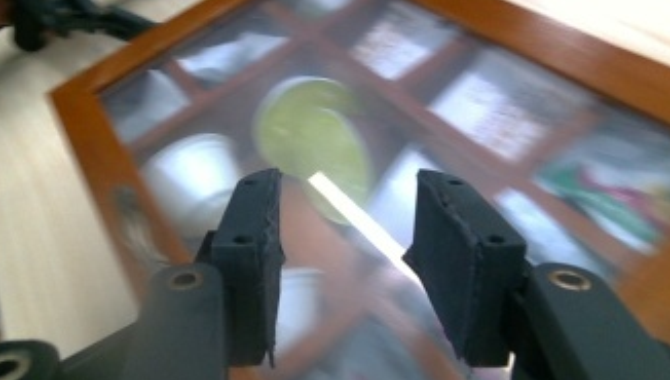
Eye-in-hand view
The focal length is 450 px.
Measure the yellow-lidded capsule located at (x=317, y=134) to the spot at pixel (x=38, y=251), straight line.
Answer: 18.7cm.
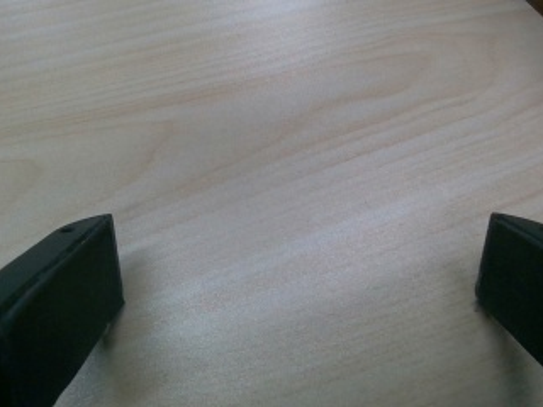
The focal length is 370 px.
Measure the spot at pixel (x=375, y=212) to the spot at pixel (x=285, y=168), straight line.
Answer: 3.1cm.
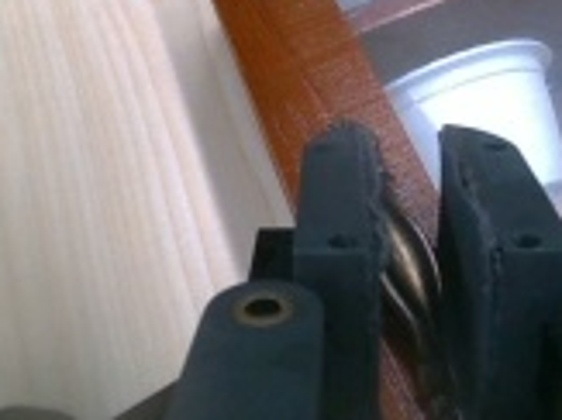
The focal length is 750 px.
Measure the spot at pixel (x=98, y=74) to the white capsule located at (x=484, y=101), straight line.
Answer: 13.9cm.
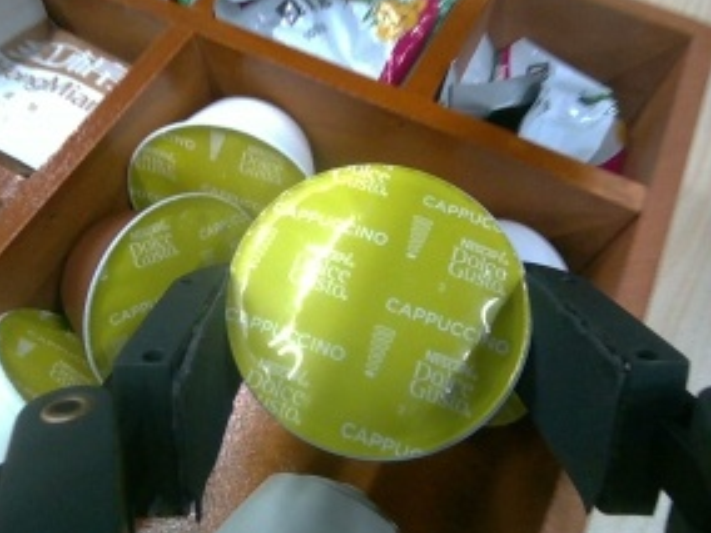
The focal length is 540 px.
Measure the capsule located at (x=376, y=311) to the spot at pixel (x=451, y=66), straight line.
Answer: 8.6cm.
